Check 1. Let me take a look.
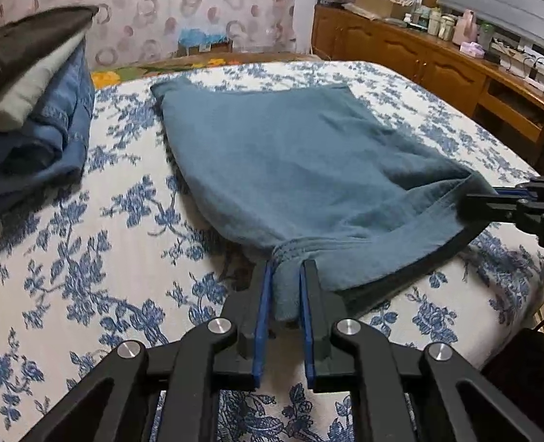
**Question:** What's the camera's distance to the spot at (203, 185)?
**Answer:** ~0.195 metres.

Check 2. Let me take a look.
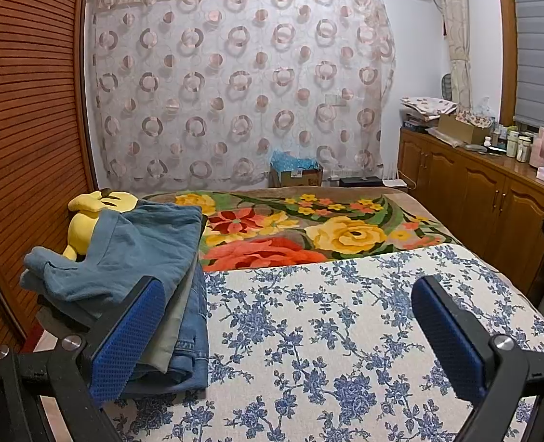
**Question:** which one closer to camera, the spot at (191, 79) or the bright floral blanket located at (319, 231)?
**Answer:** The bright floral blanket located at (319, 231).

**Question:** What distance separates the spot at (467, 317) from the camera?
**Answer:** ~0.074 metres.

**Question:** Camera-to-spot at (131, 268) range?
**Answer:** ~0.261 metres.

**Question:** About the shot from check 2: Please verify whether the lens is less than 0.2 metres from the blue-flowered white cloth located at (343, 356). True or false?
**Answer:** False.

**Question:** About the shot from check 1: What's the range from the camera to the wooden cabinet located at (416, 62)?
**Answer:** ~1.274 metres.

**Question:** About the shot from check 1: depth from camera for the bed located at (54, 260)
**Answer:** ~0.161 metres.

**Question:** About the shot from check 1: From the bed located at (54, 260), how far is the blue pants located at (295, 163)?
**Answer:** ~0.191 metres.

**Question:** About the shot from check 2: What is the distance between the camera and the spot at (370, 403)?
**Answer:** ~0.274 metres.

